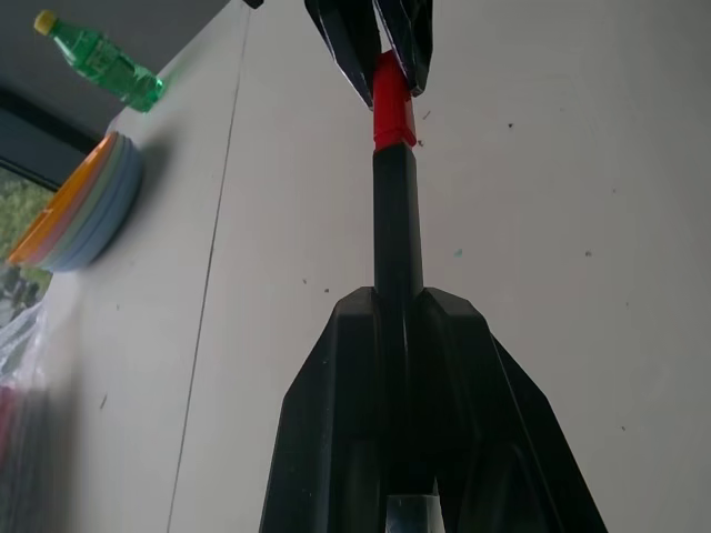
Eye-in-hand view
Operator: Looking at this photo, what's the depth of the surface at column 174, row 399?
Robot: Around 27.0 centimetres
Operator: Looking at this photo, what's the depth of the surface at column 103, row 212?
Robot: Around 41.7 centimetres
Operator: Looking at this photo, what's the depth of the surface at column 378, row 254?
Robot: Around 9.8 centimetres
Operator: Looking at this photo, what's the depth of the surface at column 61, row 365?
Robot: Around 41.1 centimetres
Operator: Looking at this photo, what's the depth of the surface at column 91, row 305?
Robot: Around 42.7 centimetres
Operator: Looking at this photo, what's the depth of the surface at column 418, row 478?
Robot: Around 7.2 centimetres
